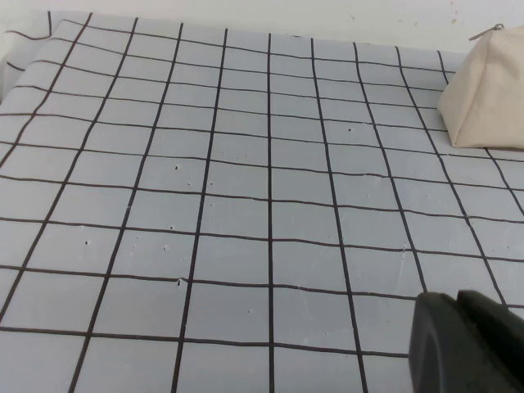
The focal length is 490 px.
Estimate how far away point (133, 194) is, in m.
0.41
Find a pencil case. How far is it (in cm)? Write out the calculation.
Position in the image: (487, 91)
Edges: (480, 38), (480, 147)
Size in pixels = 147 - 38 = 109 px
Real size: about 10.9 cm
Distance from the camera = focal length * real size / size in pixels = 490 * 10.9 / 109 = 49.0 cm
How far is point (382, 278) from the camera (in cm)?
37.7
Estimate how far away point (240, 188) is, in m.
0.43
